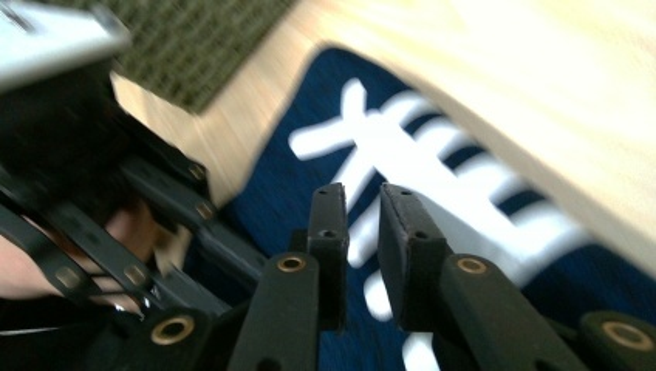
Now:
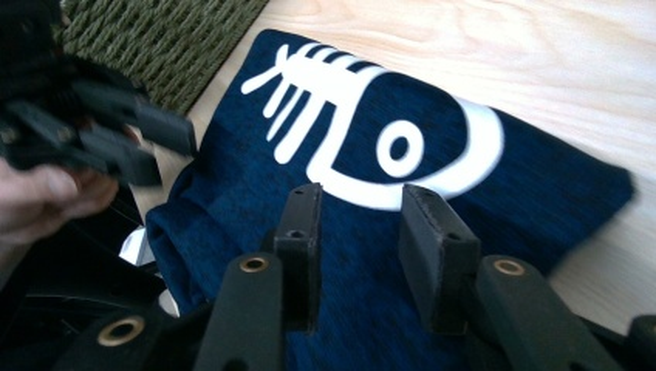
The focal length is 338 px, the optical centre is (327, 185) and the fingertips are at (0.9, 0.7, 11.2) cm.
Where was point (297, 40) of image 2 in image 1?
[381, 83]
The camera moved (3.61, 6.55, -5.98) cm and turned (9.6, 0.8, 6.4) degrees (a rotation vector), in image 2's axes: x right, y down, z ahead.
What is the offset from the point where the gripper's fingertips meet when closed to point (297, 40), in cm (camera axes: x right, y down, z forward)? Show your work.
In image 1: (381, 83)
Lens distortion: small
Corrected for the turn = (381, 83) rotated by (-9.6, -0.8, -6.4) degrees = (366, 138)
Parallax in y = 138 - 40 = 98 px
Pixels from centre = 138 - 185 = -47 px
Depth = (focal length * move down - pixels from centre * move ahead) / parallax = (338 * 6.55 - (-47) * (-5.98)) / 98 = (2213.9 - 281.06) / 98 = 1932.84 / 98 = 19.7 cm
Right of the camera = (x - centre x) * depth / focal length = (297 - 327) * 19.7 / 338 = -1.7 cm
Down from the camera = (y - centre y) * depth / focal length = (40 - 185) * 19.7 / 338 = -8.5 cm
Offset = (right, down, depth) - fingertips = (-1.7, -8.5, 19.7) - (0.9, 0.7, 11.2) = (-2.6, -9.2, 8.5) cm
Between the fingers? no
